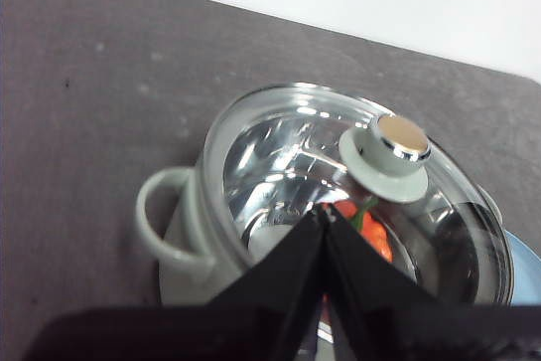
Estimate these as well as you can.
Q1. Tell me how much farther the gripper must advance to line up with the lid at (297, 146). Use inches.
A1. Looks like 10.4 inches.

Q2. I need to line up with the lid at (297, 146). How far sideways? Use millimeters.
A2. 24 millimeters to the left or so.

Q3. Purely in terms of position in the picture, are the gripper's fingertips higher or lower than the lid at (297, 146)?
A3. The gripper's fingertips are lower in the picture.

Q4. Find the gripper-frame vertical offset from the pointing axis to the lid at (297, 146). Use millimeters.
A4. You'd move 85 millimeters down.

